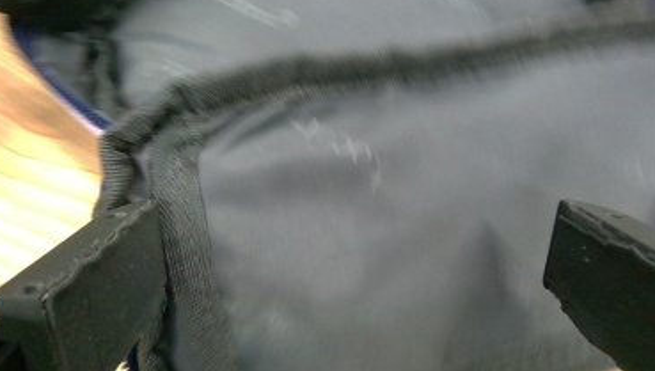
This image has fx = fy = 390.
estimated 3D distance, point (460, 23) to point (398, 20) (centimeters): 2.9
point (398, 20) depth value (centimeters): 17.6
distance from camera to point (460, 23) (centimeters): 17.8
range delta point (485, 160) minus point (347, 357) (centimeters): 4.4
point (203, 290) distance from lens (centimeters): 10.2
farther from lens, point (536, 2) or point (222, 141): point (536, 2)
